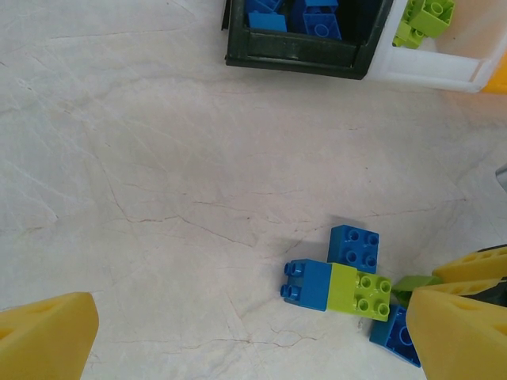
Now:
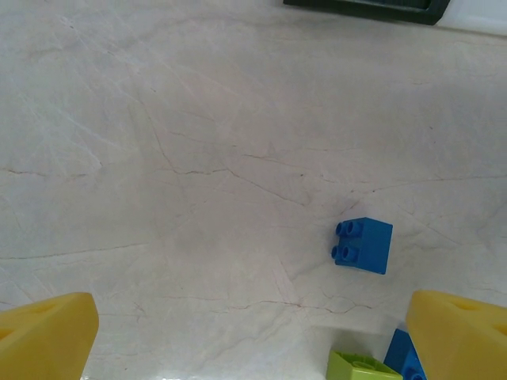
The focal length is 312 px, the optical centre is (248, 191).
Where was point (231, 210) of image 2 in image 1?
[182, 255]
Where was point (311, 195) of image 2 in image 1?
[258, 237]
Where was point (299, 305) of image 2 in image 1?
[248, 341]
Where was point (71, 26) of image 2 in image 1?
[29, 88]
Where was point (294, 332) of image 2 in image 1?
[244, 367]
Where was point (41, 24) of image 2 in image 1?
[0, 87]
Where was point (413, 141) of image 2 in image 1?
[350, 181]
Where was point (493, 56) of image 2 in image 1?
[418, 102]
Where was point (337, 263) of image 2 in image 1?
[283, 299]
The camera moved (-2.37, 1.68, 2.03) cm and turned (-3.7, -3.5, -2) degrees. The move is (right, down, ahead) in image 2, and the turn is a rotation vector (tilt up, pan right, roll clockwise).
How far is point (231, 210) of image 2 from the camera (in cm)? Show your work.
In image 1: (182, 255)
Lens distortion: small
Corrected for the turn = (182, 255) rotated by (3.7, 3.5, 2) degrees = (200, 232)
Shift in x = 200 - 231 = -31 px
Pixels from centre = 200 - 248 = -48 px
Depth = (focal length * move right - pixels from centre * move ahead) / shift = (312 * (-2.37) - (-48) * 2.03) / (-31) = (-739.44 - (-97.44)) / (-31) = -642 / (-31) = 20.7 cm
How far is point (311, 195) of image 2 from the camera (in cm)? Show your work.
In image 1: (258, 237)
Lens distortion: small
Corrected for the turn = (258, 237) rotated by (3.7, 3.5, 2) degrees = (276, 217)
Shift in x = 276 - 311 = -35 px
Pixels from centre = 276 - 248 = 28 px
Depth = (focal length * move right - pixels from centre * move ahead) / shift = (312 * (-2.37) - 28 * 2.03) / (-35) = (-739.44 - 56.84) / (-35) = -796.28 / (-35) = 22.8 cm
